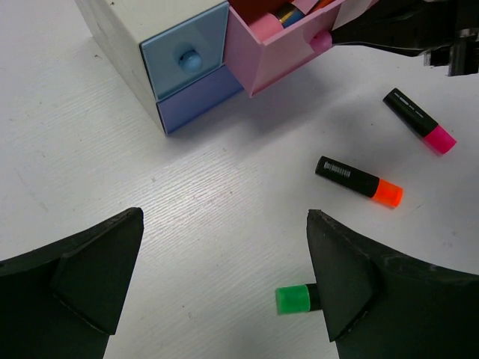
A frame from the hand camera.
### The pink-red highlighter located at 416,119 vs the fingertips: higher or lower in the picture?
higher

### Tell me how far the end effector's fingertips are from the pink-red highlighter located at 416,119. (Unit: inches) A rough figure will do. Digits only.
14

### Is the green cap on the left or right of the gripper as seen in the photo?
right

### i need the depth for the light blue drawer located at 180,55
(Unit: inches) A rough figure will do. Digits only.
9

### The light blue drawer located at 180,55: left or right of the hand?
left

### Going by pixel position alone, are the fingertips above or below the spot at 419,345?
above

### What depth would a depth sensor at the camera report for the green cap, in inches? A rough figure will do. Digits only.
12

